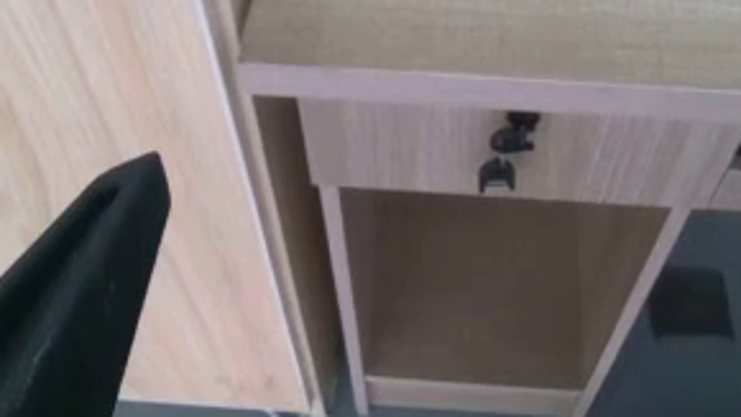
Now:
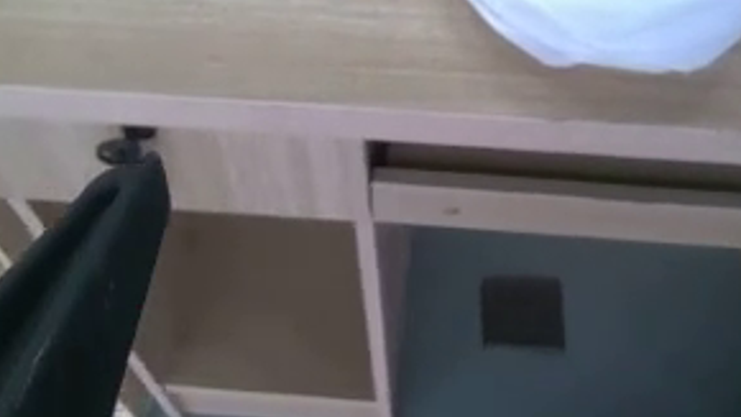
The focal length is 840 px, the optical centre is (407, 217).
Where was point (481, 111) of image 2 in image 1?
out of view
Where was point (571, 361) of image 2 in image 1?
out of view
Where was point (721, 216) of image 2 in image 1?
out of view
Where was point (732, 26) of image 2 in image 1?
out of view
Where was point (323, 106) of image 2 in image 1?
out of view
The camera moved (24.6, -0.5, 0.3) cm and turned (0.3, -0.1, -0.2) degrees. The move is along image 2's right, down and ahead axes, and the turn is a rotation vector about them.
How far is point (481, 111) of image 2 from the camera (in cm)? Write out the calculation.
Same point in image 1: out of view, so can't triangulate
Estimated depth: about 47.9 cm
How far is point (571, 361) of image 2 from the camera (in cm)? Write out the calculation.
Same point in image 1: out of view, so can't triangulate
Estimated depth: about 116.0 cm
